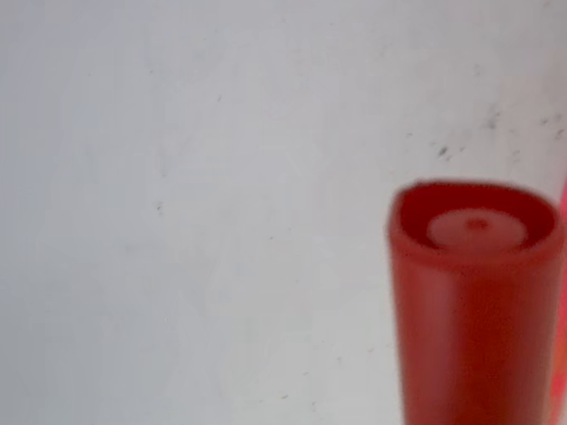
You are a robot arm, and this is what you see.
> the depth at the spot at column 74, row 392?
The camera is 31.9 cm from the spot at column 74, row 392.
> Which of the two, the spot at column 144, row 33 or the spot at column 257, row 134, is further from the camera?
My answer is the spot at column 144, row 33.
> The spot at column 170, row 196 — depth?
It's roughly 26.8 cm from the lens.
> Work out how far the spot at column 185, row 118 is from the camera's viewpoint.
About 26.1 cm from the camera.
